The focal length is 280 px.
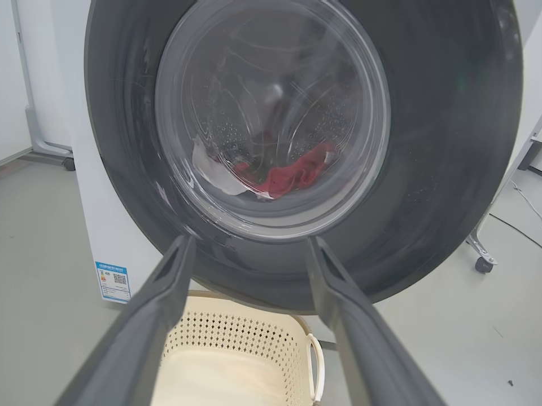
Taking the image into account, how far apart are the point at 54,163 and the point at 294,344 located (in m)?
1.017

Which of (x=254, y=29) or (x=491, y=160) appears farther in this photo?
(x=254, y=29)

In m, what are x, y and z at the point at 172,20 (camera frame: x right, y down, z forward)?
(-0.112, -0.209, 0.309)

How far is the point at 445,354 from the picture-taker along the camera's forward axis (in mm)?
635

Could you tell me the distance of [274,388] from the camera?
43.8cm

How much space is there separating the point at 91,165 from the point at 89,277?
297 millimetres

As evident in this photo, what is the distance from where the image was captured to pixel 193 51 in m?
0.340

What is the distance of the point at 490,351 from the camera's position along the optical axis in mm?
666

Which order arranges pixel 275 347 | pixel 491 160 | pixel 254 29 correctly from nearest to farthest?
1. pixel 491 160
2. pixel 254 29
3. pixel 275 347

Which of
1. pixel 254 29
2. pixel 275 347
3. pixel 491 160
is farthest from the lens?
pixel 275 347

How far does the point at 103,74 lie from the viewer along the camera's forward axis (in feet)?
1.009

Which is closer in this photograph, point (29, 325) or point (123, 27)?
point (123, 27)

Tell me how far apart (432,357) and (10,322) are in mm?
858

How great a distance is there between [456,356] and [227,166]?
0.692m

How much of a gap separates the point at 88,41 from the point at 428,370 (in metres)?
0.822

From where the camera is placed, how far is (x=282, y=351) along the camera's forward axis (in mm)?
463

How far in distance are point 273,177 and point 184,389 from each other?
37.5 centimetres

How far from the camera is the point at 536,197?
1.854 meters

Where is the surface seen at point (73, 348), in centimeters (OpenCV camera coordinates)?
(-33.7, 24.8, 42.7)

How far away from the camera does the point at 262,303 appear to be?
348 mm

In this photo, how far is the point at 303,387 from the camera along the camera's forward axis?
0.360 meters

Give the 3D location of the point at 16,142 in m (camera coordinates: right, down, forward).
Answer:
(-0.901, -0.218, 0.900)

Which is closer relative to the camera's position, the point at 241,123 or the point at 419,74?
the point at 419,74
